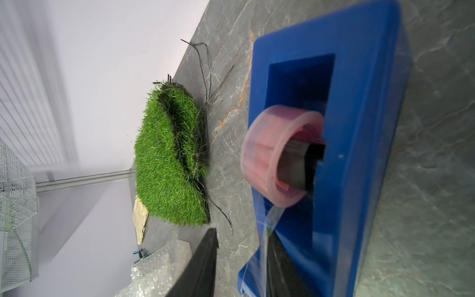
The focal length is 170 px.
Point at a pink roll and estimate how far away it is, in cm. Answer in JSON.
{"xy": [282, 123], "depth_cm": 6.9}
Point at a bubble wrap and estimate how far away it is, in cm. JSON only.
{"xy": [157, 271], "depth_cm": 23.7}
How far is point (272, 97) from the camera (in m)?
0.09
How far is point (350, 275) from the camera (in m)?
0.09
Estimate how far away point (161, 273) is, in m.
0.24
